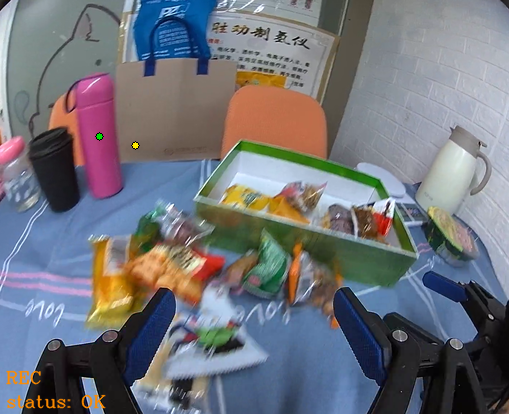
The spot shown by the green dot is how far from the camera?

254 millimeters

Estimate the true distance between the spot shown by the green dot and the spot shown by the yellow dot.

494 millimeters

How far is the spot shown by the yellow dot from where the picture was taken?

691 millimeters

